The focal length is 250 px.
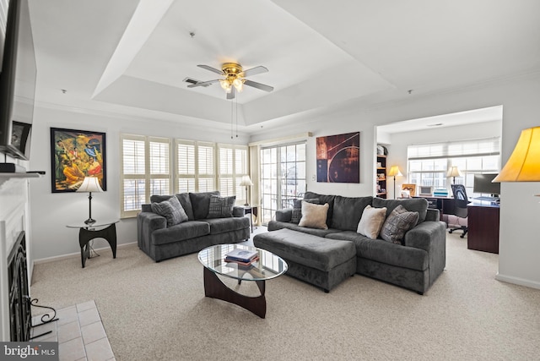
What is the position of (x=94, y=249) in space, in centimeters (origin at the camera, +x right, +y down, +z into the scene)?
(-297, 117, 429)

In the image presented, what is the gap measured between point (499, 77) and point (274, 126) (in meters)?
3.78

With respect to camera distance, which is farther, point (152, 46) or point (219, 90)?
point (219, 90)

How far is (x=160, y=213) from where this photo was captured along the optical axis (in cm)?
414

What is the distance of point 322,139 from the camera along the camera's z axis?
509cm

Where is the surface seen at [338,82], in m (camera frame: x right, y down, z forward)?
(1.02, -1.46, 3.79)

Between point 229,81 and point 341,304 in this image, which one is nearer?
point 341,304

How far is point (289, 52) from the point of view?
10.1 ft

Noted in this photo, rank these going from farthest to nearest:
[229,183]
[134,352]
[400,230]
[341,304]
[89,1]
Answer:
1. [229,183]
2. [400,230]
3. [341,304]
4. [134,352]
5. [89,1]

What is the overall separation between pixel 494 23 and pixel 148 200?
5293mm

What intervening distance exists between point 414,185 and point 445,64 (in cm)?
451

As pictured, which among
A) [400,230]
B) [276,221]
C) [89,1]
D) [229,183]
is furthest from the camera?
[229,183]

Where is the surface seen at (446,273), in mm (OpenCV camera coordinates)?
(2315, 1215, 3332)

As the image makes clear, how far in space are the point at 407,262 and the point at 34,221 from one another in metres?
5.18

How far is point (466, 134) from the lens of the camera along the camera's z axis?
5.88 meters

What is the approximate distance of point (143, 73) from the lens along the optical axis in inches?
144

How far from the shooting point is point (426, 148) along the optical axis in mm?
6520

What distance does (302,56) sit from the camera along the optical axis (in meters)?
3.18

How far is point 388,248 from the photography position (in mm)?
2977

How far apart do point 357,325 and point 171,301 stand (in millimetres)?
1853

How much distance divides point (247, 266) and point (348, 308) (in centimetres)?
107

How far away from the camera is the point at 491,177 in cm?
442

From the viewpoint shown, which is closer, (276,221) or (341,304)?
(341,304)
